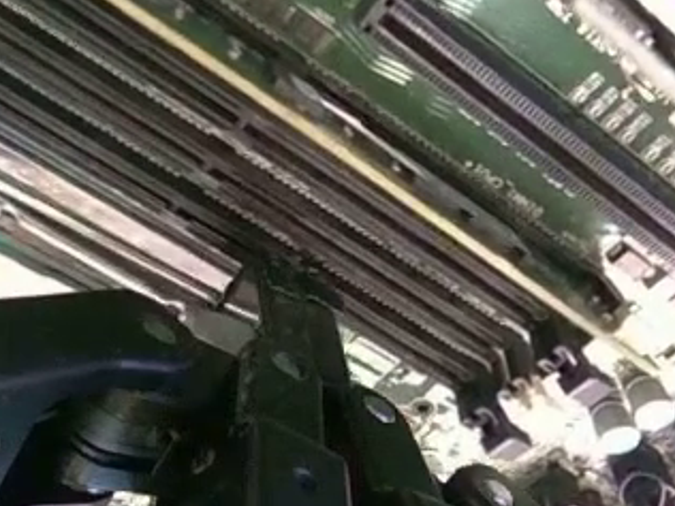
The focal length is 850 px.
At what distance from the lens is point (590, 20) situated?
6.8 cm

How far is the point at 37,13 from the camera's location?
133 millimetres

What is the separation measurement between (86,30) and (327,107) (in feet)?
0.135

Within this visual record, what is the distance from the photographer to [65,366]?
0.091 m

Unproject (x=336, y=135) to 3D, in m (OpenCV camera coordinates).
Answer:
(-0.001, -0.020, 0.149)

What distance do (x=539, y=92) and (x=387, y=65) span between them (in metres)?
0.024

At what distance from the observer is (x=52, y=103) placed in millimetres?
142

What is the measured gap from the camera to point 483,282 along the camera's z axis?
0.167 m

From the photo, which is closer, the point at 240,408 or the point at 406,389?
the point at 240,408

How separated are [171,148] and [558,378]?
0.275ft

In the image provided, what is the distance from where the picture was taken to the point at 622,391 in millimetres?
188

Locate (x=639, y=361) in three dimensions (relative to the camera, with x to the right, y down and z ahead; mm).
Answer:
(61, 23, 181)

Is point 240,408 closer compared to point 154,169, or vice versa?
point 240,408

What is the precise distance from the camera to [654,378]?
0.185 meters

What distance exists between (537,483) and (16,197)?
0.135m

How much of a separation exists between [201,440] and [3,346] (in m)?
0.031

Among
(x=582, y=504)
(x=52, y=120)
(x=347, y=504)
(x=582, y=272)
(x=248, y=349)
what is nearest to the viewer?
(x=347, y=504)

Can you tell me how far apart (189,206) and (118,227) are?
0.048ft

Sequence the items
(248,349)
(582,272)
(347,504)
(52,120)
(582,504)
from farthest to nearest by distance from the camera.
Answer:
(582,504) → (582,272) → (52,120) → (248,349) → (347,504)

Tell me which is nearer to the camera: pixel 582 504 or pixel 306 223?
pixel 306 223

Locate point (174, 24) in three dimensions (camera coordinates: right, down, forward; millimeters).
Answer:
(-26, -36, 135)

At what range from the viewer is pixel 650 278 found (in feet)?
0.559

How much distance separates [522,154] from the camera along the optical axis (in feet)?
0.487
